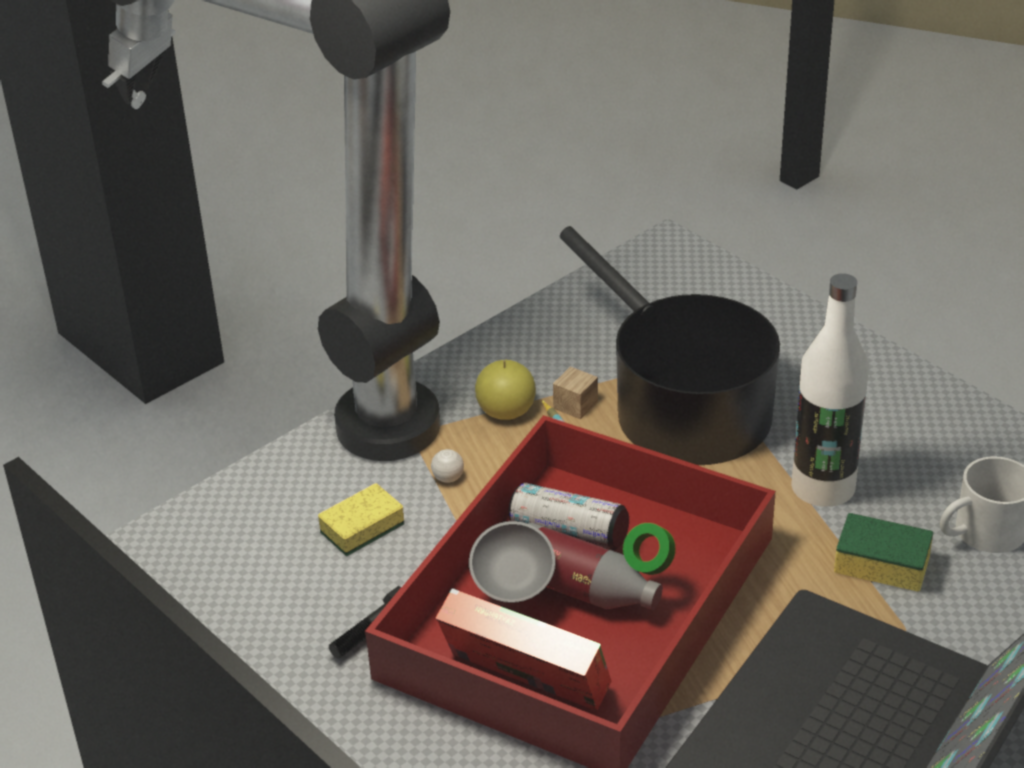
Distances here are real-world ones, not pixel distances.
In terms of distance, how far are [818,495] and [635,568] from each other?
0.911ft

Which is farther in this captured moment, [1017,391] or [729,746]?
[1017,391]

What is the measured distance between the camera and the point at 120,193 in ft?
11.586

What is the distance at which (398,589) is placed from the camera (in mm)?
2088

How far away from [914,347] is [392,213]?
2057 millimetres

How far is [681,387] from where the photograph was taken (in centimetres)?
239.4

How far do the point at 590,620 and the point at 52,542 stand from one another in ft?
1.971

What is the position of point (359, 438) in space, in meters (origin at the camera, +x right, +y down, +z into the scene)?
(-0.187, 0.067, 2.290)

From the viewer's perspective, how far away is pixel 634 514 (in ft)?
7.261

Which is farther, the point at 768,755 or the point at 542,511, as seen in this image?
the point at 542,511

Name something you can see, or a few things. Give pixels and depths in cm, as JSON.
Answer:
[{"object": "bowl", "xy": [512, 561], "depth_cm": 208.4}, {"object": "box", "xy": [525, 649], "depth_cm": 193.7}]

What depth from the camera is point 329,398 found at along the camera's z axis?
3.828 m

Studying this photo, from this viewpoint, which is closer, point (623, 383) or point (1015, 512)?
point (1015, 512)

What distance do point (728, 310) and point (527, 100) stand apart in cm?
246.9

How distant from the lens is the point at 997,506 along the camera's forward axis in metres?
2.106

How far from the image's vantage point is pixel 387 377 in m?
2.255

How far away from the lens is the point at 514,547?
2.092 metres

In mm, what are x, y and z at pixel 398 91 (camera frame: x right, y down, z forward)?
(-120, -310, 1985)
